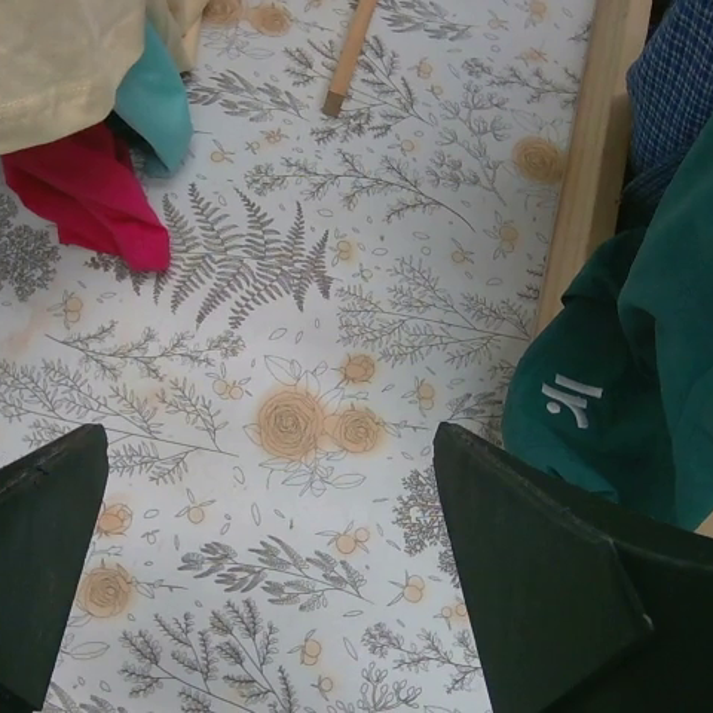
> Distance from the end of the fingers to the floral table cloth at pixel (342, 308), please. Measure in centimeters.
From the fingertips, the distance to the floral table cloth at pixel (342, 308) comes to 24.0 cm.
